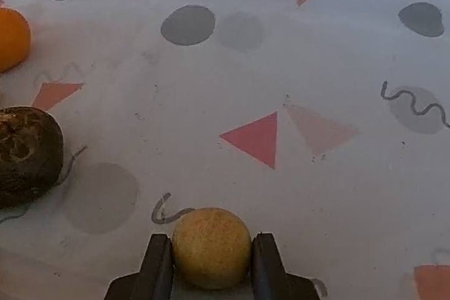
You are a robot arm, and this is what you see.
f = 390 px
Tell me how far into the scene the small tan round fruit at (211, 255) sits, measured from the camera. (in millimetres) Leave out the unit.
106
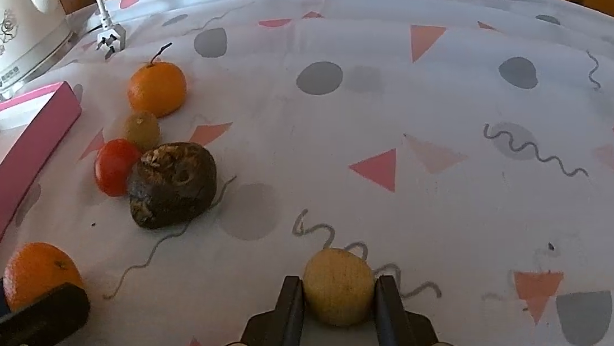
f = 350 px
Tell me how far into the scene the small tan round fruit at (338, 295) sits, measured from the camera. (in millimetres) Leave out the unit.
106
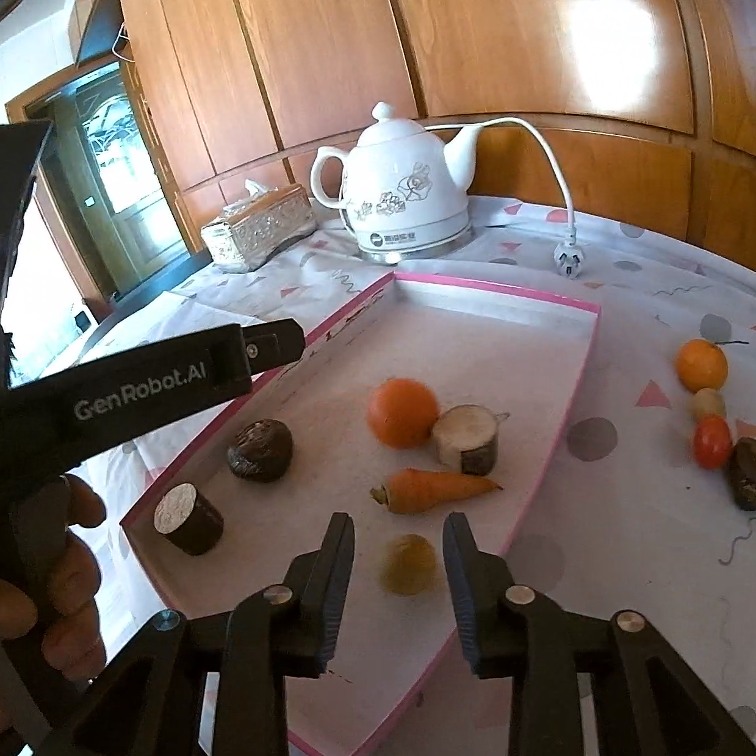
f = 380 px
Tell me how far into the scene the small pale fruit at (709, 403) sits, measured from the camera. (in millimetres) Leave out the unit.
169
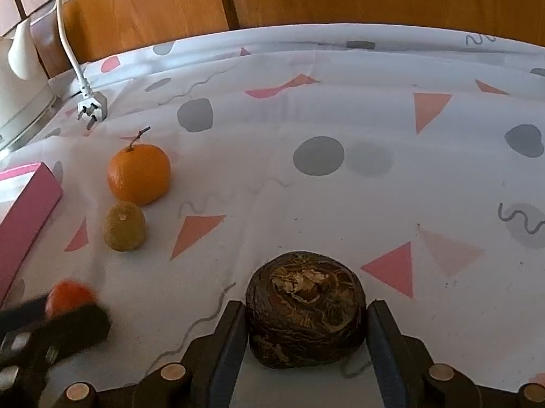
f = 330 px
Tell me how far into the scene the patterned tablecloth at (421, 169) sits, measured from the camera. (in millimetres) Leave out the unit.
177
